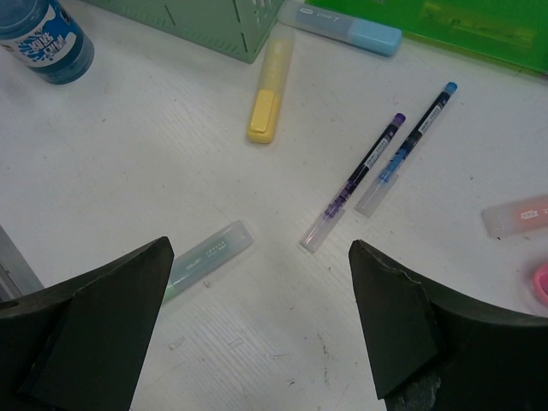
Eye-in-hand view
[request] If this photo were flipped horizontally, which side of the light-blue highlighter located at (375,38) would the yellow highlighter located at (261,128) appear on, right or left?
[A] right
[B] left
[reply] [A]
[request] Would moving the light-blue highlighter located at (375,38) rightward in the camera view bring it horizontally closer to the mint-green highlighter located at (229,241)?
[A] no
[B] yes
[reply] [A]
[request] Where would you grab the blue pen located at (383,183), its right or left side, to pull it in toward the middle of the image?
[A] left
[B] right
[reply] [A]
